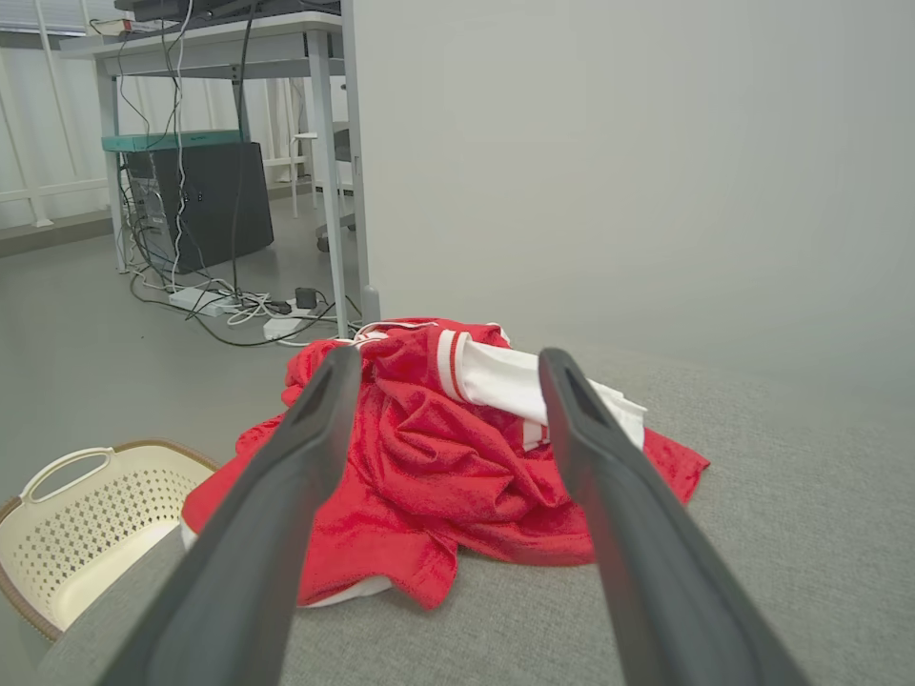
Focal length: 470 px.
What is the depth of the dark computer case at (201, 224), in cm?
172.7
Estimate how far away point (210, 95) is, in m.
2.246
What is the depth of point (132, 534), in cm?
75.3
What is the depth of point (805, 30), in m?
0.546
